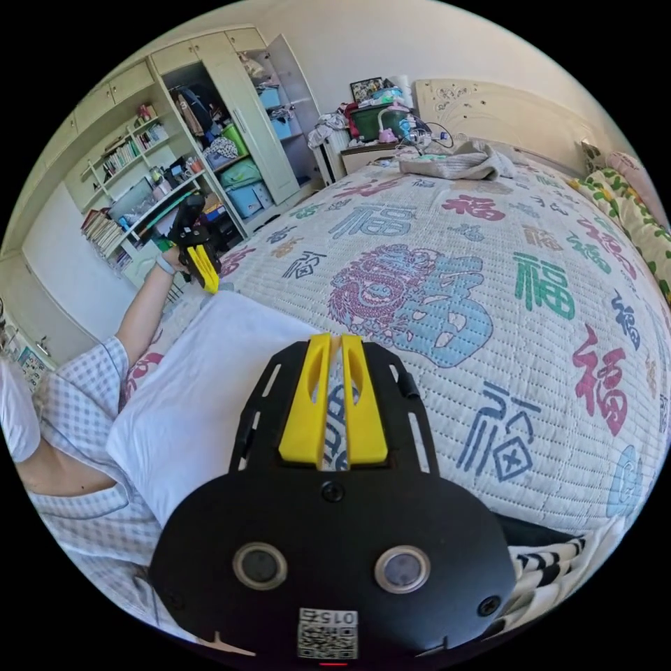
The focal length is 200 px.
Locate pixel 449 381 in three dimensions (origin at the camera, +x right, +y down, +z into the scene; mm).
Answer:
(100, 37, 153)

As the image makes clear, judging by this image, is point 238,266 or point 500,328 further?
point 238,266

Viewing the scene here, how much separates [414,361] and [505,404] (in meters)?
0.094

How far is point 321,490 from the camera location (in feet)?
0.146

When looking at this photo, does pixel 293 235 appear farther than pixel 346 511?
Yes

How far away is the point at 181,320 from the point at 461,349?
1.755 feet

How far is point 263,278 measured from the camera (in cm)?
35.0

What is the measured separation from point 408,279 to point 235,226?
2217 millimetres

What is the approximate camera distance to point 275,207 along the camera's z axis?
199.8 cm

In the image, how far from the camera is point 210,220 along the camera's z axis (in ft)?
5.032

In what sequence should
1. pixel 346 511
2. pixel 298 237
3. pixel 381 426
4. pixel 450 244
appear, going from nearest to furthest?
pixel 346 511, pixel 381 426, pixel 450 244, pixel 298 237

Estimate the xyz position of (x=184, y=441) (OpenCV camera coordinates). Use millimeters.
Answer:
(-188, 127, 182)

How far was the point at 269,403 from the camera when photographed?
0.245ft

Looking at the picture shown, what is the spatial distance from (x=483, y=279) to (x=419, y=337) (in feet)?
0.404

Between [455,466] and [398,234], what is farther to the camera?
[398,234]

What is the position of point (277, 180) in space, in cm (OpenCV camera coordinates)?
(-67.7, -185.2, 180.0)

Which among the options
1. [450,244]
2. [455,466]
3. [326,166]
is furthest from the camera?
[326,166]

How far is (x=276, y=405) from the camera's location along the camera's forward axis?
0.074m

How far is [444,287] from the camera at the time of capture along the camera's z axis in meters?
0.210

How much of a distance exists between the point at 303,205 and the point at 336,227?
34.6 cm

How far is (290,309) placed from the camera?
0.270m

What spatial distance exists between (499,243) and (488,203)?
0.201m

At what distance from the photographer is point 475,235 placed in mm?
245
